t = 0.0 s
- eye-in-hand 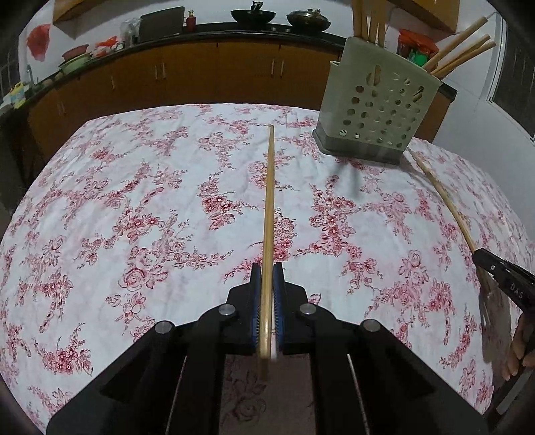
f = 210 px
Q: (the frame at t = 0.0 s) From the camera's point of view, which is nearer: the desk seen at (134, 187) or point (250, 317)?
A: point (250, 317)
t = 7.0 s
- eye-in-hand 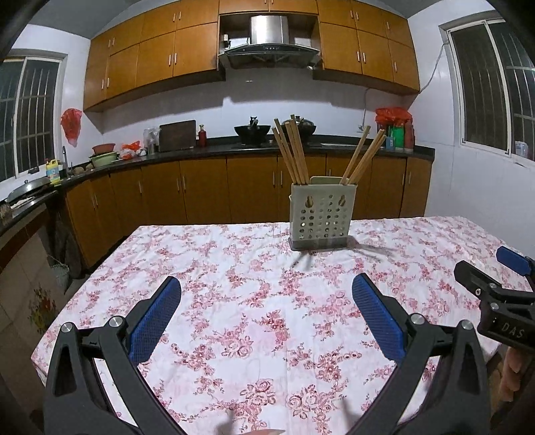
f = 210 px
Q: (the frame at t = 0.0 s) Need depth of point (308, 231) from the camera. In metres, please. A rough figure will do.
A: ~0.16m
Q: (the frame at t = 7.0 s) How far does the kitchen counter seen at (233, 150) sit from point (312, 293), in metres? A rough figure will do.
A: ~1.33m
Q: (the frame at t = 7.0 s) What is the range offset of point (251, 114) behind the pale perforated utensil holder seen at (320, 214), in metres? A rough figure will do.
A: ~1.45m
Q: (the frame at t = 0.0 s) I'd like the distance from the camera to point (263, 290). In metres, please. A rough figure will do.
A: ~0.10m
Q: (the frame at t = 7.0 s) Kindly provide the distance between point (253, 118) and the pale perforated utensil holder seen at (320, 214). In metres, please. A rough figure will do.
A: ~1.38m
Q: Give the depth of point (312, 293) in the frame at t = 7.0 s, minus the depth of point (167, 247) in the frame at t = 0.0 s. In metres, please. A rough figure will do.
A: 0.17m
